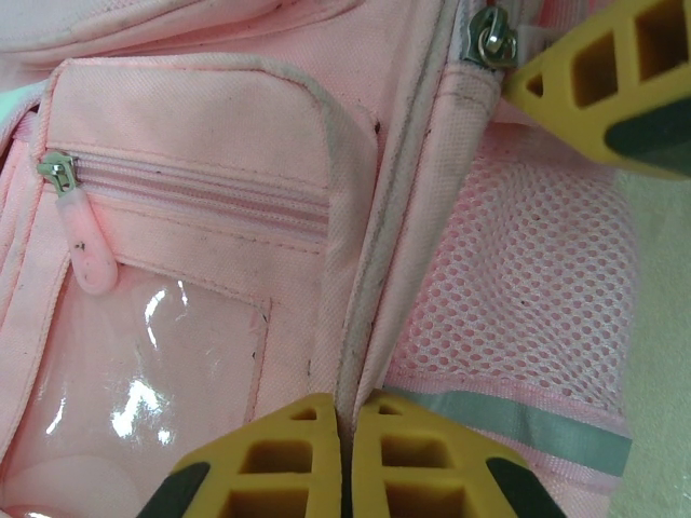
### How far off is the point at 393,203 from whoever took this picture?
8.7 centimeters

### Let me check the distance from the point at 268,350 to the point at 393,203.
4.8 centimeters

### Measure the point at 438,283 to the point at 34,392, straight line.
12.7 centimeters

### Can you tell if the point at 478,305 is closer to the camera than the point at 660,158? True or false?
false

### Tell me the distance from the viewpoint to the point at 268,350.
10.5 centimeters

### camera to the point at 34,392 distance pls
12.9 centimeters

